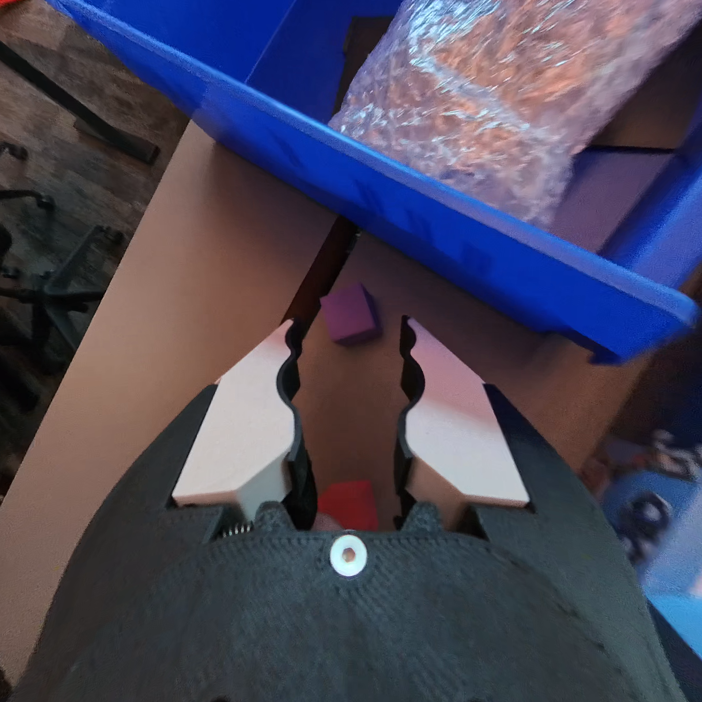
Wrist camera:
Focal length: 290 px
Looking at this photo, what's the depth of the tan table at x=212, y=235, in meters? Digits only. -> 0.218
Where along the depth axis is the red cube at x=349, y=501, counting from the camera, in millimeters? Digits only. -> 150
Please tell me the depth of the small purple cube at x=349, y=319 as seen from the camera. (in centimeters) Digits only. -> 15.6
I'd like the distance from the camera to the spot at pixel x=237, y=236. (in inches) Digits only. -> 8.3
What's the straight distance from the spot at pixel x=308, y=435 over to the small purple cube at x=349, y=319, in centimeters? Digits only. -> 7.8
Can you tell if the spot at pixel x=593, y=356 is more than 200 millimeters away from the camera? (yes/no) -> No.
